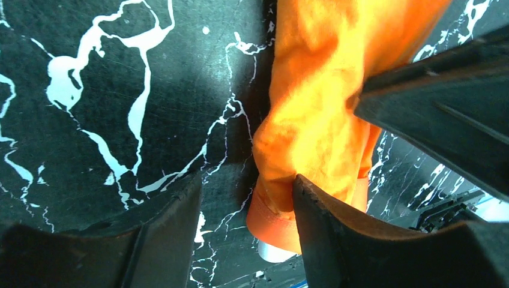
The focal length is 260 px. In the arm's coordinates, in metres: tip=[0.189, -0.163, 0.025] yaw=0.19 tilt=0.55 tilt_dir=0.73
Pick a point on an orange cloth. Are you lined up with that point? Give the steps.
Orange cloth: pixel (345, 39)
Where the gripper would land: (236, 164)
Offset right in the picture: about 0.039 m
Offset up in the picture: about 0.075 m
Picture right, in the arm's axes = (cos(yaw), sin(yaw)) = (cos(0.19), sin(0.19)) = (0.982, 0.189)
Picture up, in the arm's axes = (-sin(yaw), cos(yaw)) = (-0.189, 0.982)
Move = offset right * picture right + offset up * picture up = 0.039 * (0.982, 0.189) + 0.075 * (-0.189, 0.982) = (0.024, 0.081) m
New position = tip + move = (0.189, -0.163) + (0.024, 0.081) = (0.213, -0.082) m
Distance to move = sqrt(0.024^2 + 0.081^2) = 0.084 m
Lined up (within 0.02 m)? 0.084 >= 0.02, so no
